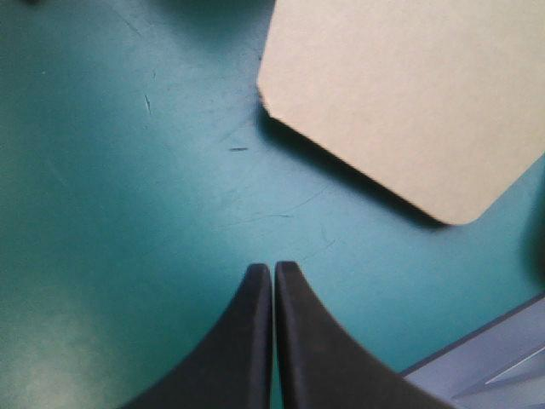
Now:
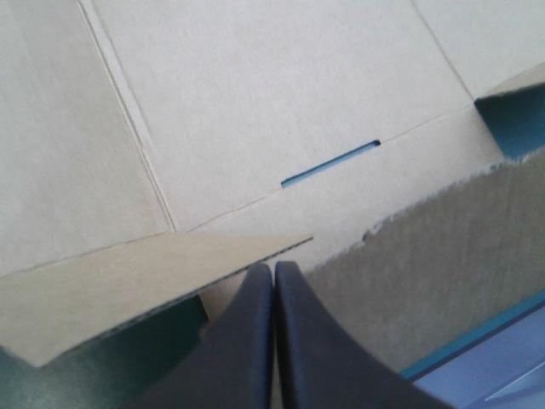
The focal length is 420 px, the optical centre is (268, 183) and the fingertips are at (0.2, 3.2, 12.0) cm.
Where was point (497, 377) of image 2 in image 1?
[497, 363]
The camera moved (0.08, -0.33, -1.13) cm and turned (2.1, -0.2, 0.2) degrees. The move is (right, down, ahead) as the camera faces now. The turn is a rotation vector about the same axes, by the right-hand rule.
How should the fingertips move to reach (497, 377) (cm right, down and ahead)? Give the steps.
Same point in image 1: (497, 363)
Lens distortion: small
Corrected for the turn = (497, 363) rotated by (-2.1, 0.2, -0.2) degrees = (503, 381)
Disparity in x = 503 - 497 = 6 px, too small to triangulate
Estimated depth ≈ 20.4 cm
Right of the camera ≈ 11.0 cm
Down from the camera ≈ 9.3 cm
From the fingertips = (right, down, depth) - fingertips = (11.0, 9.3, 20.4) - (0.2, 3.2, 12.0) = (10.8, 6.1, 8.4) cm
If I closed now, would that point be between the fingertips? no
